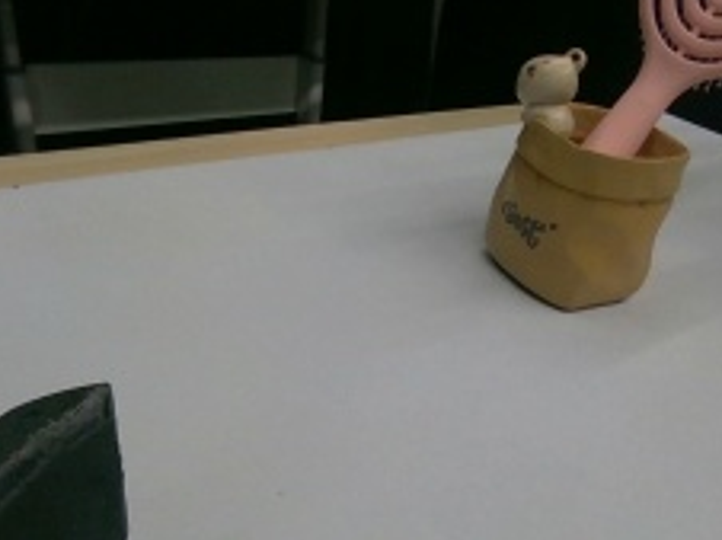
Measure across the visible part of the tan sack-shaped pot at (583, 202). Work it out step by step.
True size: about 7.5 cm
Edges: (503, 180), (653, 235)
Apparent size = sqrt((653 - 503)^2 + (235 - 180)^2) = 160 px
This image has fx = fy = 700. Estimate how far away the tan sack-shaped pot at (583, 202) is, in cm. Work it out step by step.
Distance = focal length * true size / apparent size = 700 * 7.5 / 160 = 32.8 cm
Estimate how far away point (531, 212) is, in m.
0.322
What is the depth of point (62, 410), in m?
0.074
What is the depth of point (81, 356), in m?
0.257
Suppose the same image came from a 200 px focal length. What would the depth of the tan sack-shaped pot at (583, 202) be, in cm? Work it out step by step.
Distance = focal length * true size / apparent size = 200 * 7.5 / 160 = 9.4 cm
